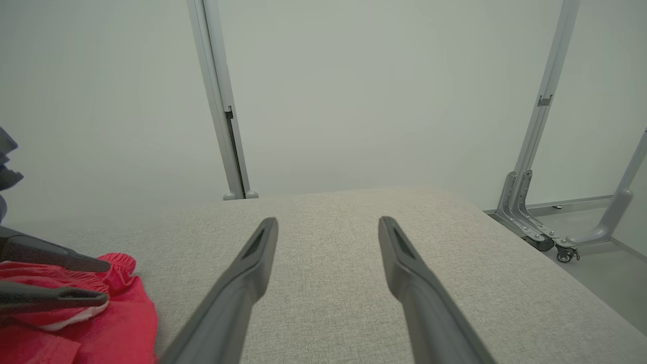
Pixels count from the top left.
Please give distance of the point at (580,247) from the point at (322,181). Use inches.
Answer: About 35.8 in
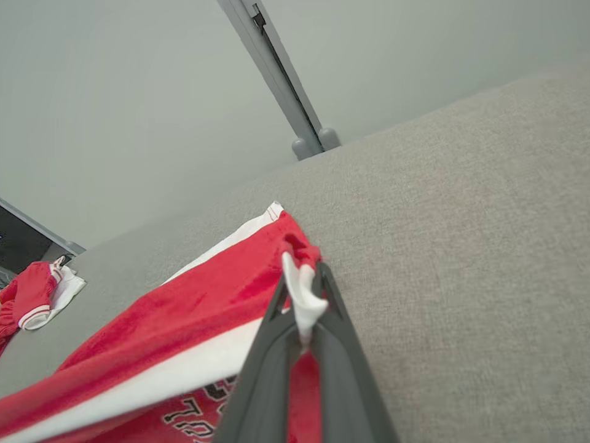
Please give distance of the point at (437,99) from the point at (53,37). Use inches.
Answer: About 31.6 in
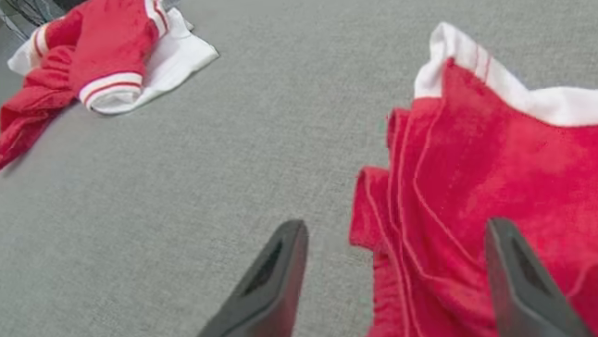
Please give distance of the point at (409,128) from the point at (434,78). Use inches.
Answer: About 0.8 in
